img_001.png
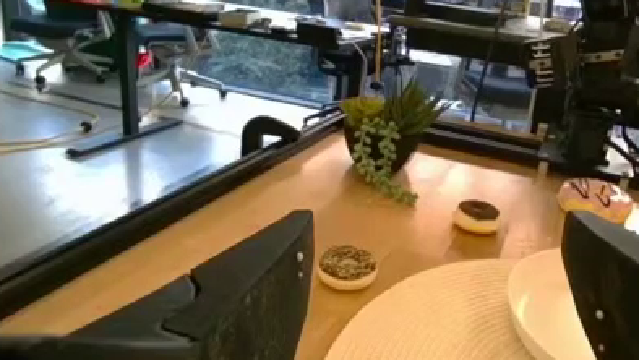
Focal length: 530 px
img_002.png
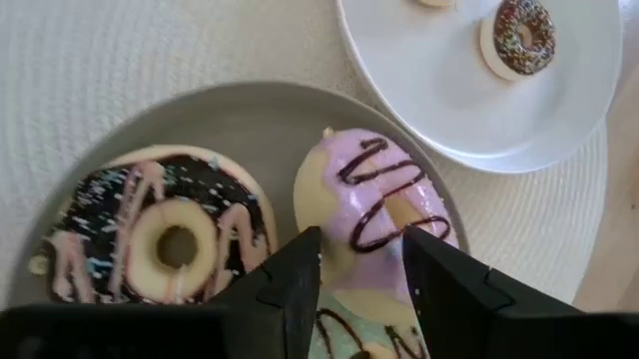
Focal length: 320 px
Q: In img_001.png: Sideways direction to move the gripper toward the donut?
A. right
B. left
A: A. right
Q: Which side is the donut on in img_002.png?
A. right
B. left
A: A. right
